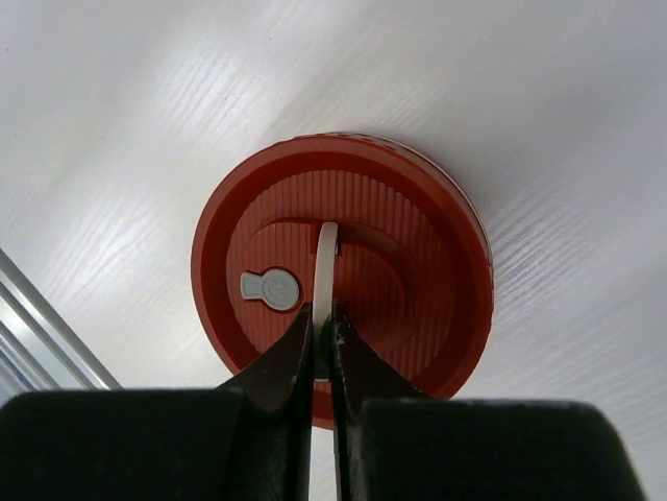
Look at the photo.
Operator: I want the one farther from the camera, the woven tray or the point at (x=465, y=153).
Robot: Not found
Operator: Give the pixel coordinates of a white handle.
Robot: (x=327, y=261)
